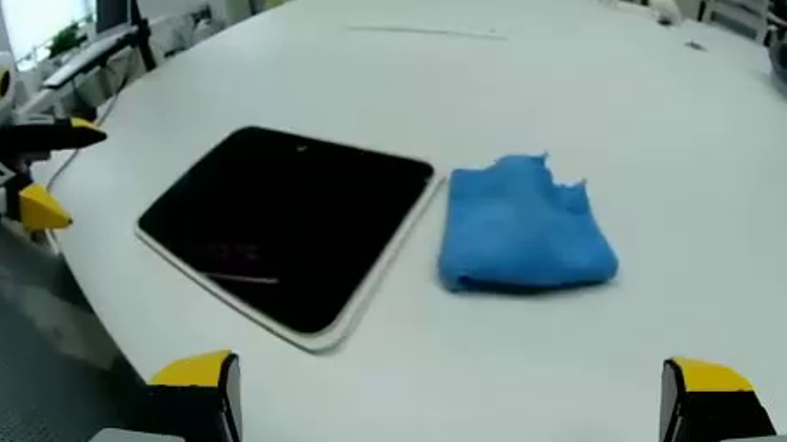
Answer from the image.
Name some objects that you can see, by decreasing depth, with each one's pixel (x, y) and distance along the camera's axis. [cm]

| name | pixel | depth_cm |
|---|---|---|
| black tablet | [289, 227] | 23.7 |
| blue cloth | [511, 225] | 20.7 |

